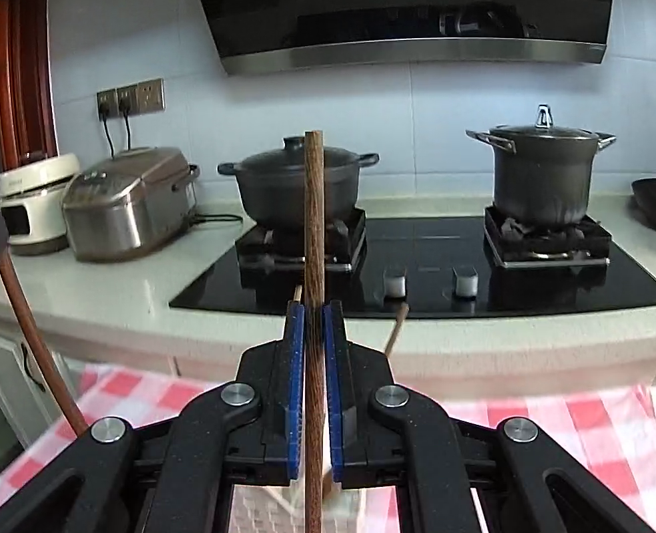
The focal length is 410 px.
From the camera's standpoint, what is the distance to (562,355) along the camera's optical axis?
445 mm

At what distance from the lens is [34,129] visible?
1.091 meters

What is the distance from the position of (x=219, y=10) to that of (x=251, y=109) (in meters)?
0.296

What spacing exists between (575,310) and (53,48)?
1.600 metres

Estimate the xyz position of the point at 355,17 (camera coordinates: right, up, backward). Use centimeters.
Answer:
(6.1, 51.0, -74.0)

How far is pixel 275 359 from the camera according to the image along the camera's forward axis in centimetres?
9.7

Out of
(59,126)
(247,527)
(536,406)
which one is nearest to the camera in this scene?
(247,527)

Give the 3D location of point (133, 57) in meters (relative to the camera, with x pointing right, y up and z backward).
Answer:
(-0.573, 0.599, -0.996)

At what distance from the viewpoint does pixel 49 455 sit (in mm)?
421

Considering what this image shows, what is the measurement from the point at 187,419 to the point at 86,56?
4.537ft

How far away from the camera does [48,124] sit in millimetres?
1108

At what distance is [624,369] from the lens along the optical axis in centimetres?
45.1

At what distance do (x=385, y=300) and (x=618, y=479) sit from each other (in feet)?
1.349

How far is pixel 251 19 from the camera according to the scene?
764 mm

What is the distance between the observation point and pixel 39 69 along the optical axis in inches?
40.12

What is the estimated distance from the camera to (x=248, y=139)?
3.396 feet

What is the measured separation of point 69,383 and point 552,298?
0.899 meters

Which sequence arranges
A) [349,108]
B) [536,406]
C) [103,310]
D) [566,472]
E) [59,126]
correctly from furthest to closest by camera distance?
1. [59,126]
2. [349,108]
3. [103,310]
4. [536,406]
5. [566,472]

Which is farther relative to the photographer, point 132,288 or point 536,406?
point 132,288

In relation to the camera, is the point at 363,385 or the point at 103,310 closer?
the point at 363,385

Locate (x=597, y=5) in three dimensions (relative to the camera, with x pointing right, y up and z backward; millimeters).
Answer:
(585, 525, -600)

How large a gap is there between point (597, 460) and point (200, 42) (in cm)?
120.7

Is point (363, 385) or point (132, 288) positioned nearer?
point (363, 385)
